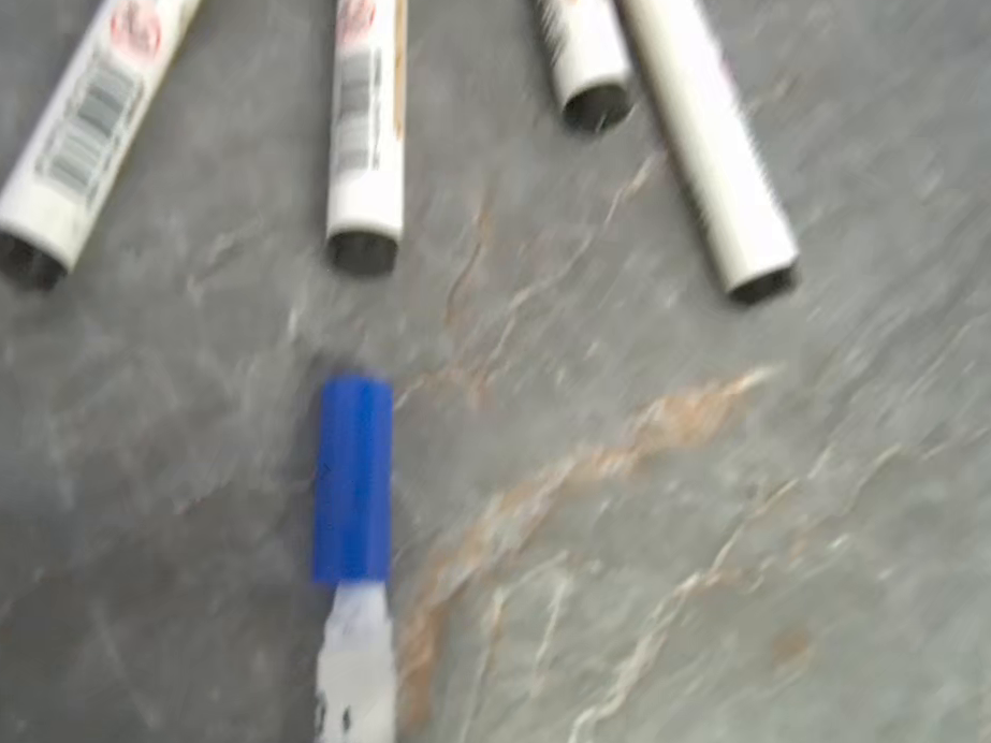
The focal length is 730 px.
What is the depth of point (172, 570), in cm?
12.8
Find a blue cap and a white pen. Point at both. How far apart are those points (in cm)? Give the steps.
Blue cap: pixel (354, 461), depth ≈ 12.7 cm
White pen: pixel (89, 121), depth ≈ 12.4 cm
Gap in the image plane ≈ 7.1 cm
Depth gap = 12.7 - 12.4 = 0.3 cm
Distance = sqrt(gap in the image plane^2 + depth gap^2) = sqrt(7.1^2 + 0.3^2) = 7.1 cm
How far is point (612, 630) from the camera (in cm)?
14.5
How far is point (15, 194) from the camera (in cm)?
11.9
